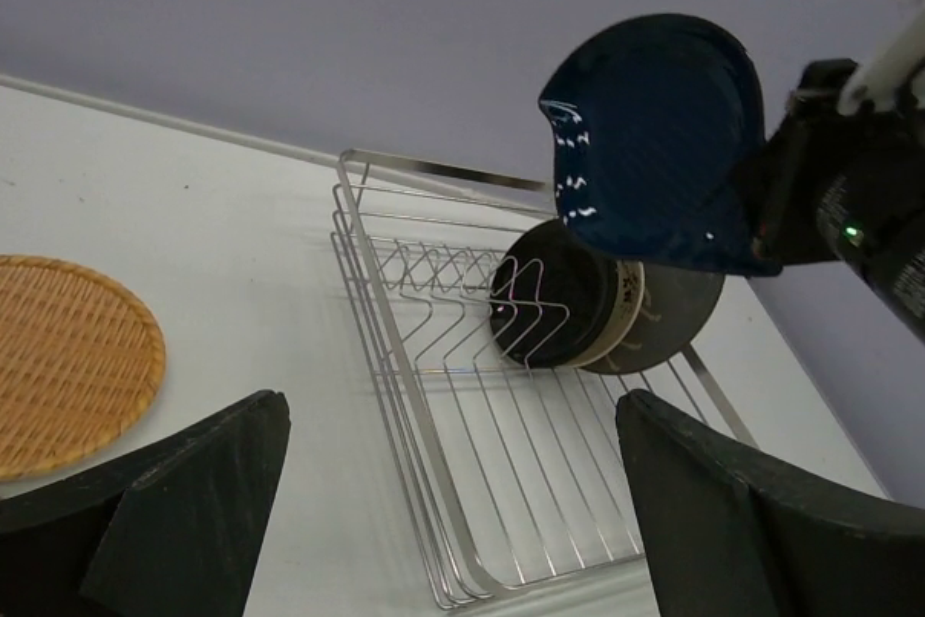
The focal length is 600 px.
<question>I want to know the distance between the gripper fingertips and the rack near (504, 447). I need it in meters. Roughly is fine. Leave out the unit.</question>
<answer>0.40</answer>
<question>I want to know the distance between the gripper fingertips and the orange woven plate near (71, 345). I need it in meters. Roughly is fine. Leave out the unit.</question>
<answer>0.39</answer>
